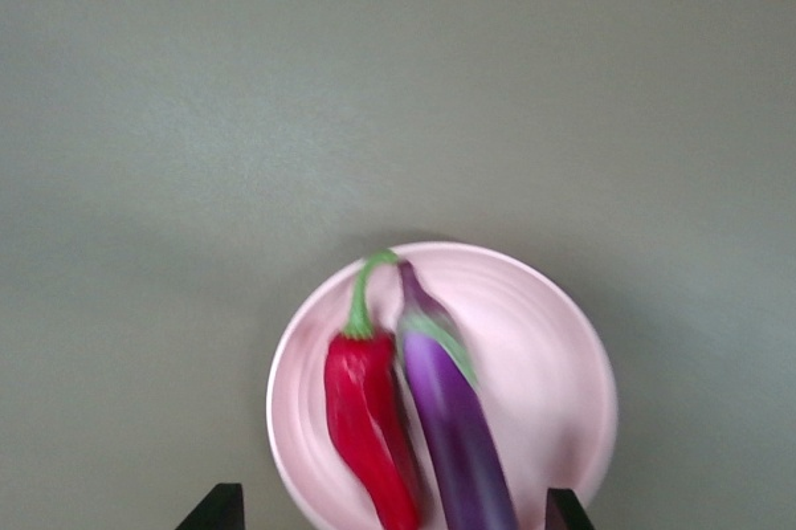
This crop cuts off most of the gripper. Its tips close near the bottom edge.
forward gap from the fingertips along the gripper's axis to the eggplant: 4 inches
